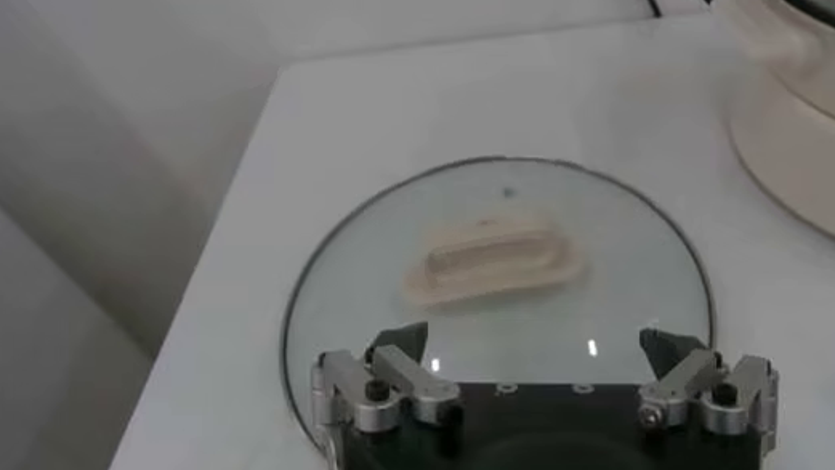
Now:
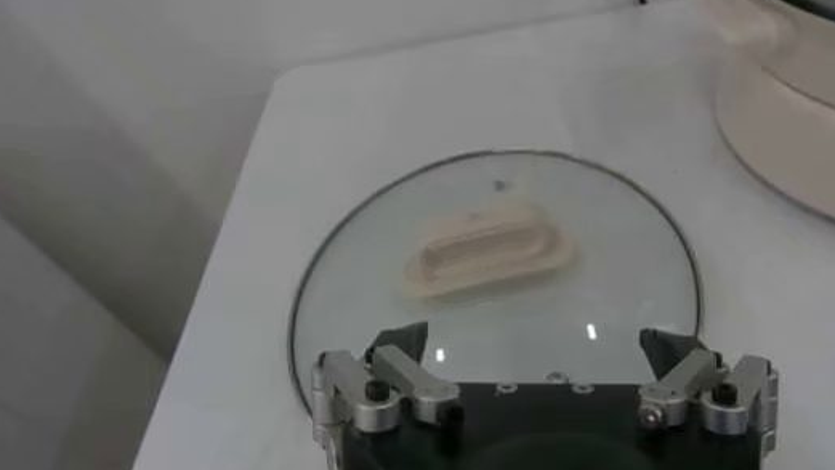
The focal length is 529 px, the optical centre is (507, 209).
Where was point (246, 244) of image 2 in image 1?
[241, 241]
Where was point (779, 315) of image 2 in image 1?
[794, 341]
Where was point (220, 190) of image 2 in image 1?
[217, 184]
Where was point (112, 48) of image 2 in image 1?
[116, 34]
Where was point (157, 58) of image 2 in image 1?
[162, 46]
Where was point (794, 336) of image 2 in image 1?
[809, 364]
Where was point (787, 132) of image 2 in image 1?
[807, 153]
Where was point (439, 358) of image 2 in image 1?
[435, 368]
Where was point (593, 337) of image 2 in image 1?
[595, 353]
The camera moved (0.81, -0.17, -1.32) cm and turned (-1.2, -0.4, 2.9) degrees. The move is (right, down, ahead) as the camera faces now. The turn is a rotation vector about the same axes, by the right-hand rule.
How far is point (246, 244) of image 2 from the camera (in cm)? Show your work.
Same point in image 1: (241, 241)
Lens distortion: small
With the camera's turn undone = (241, 241) rotated by (1.2, 0.4, -2.9) degrees = (248, 243)
Parallax in x = 248 - 246 = 2 px, too small to triangulate
Depth by eye: about 42.5 cm
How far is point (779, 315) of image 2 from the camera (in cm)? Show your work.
Same point in image 1: (794, 341)
Lens distortion: small
With the camera's turn undone = (794, 341) rotated by (1.2, 0.4, -2.9) degrees = (803, 315)
Parallax in x = 803 - 779 = 24 px
Pixels from centre = 803 - 507 = 296 px
Depth = (focal length * move right - pixels from centre * move ahead) / parallax = (529 * 0.81 - 296 * (-1.32)) / 24 = (428.49 - (-390.72)) / 24 = 819.21 / 24 = 34.1 cm
